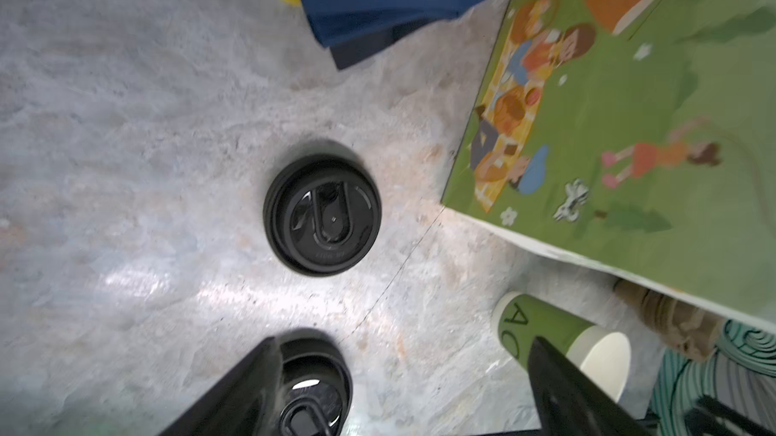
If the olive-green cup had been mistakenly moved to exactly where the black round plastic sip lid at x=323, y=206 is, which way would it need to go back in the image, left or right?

right

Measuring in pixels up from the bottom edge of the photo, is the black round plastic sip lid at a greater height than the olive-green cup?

yes

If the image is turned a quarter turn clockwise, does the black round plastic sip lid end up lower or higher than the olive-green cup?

higher

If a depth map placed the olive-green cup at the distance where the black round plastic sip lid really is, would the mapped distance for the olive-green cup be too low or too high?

too low

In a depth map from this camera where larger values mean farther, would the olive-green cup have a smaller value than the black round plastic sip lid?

no

